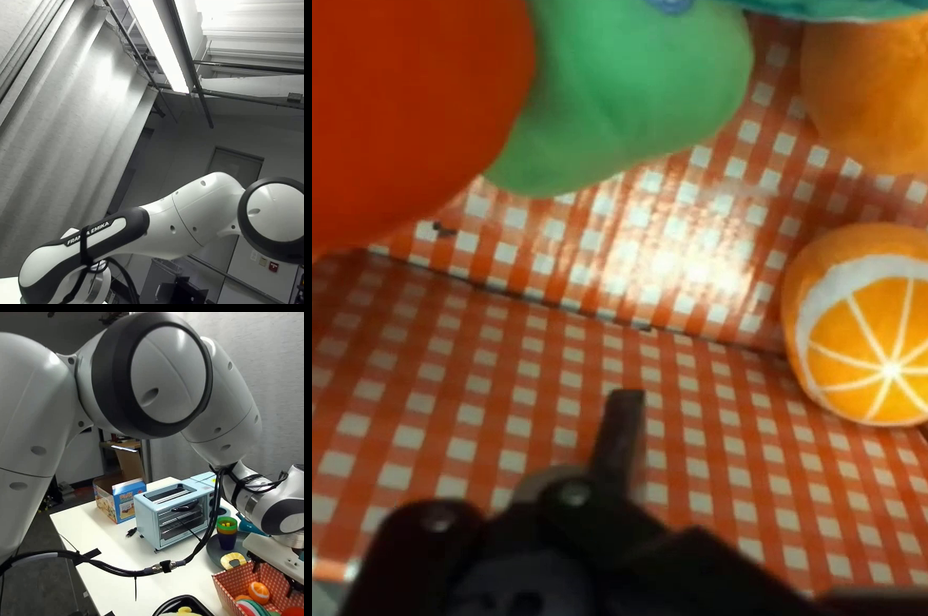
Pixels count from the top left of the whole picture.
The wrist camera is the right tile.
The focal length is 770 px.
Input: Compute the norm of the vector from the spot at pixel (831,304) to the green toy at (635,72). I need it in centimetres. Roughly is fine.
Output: 8 cm
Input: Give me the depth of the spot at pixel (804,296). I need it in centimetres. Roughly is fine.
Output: 20 cm
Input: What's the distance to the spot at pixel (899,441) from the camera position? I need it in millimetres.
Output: 219 mm
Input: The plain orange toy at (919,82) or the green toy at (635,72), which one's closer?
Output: the green toy
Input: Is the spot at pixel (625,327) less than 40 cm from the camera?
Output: yep
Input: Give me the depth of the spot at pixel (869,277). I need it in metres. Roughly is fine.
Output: 0.19 m
